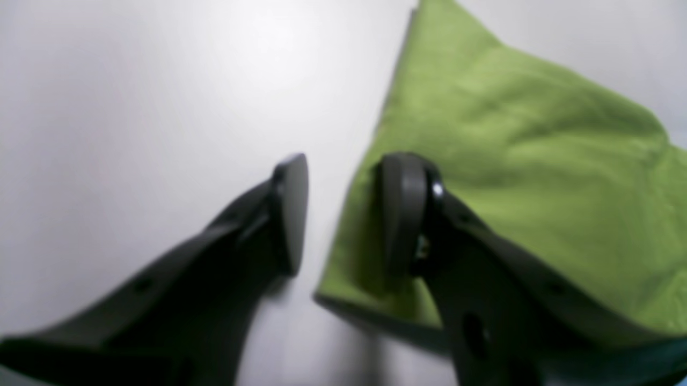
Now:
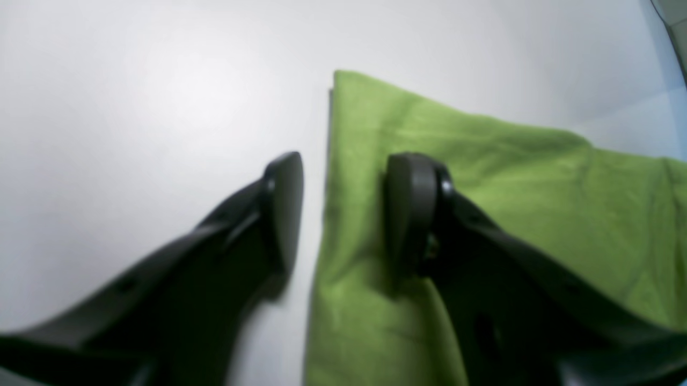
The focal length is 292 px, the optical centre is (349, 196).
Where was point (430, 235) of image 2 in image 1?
on the gripper
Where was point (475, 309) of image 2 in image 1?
on the gripper
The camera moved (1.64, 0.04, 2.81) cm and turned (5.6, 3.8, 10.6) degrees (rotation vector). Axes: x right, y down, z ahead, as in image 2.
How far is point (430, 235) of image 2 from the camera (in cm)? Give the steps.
In image 1: it moves with the camera, so can't triangulate
Depth by eye ≈ 9.0 cm
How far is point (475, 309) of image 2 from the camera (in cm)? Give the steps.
In image 1: it moves with the camera, so can't triangulate
Depth by eye ≈ 7.7 cm
